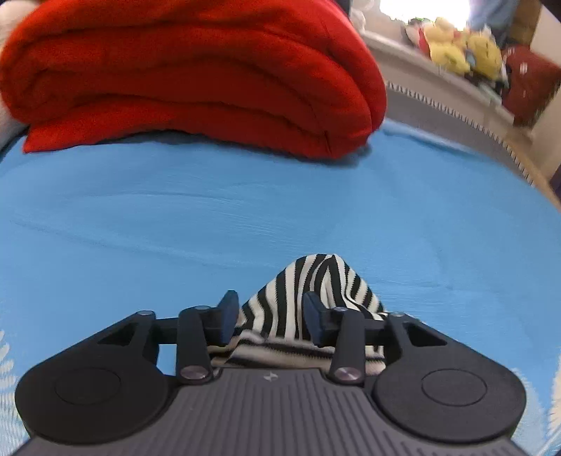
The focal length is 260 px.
distance from camera to the surface at (x=327, y=87) ... 22.0 centimetres
farther object (the surface at (x=175, y=287) | the surface at (x=371, y=323)) ... The surface at (x=175, y=287)
the surface at (x=229, y=101) depth value ... 24.3 centimetres
depth of the surface at (x=244, y=24) ... 16.7 centimetres
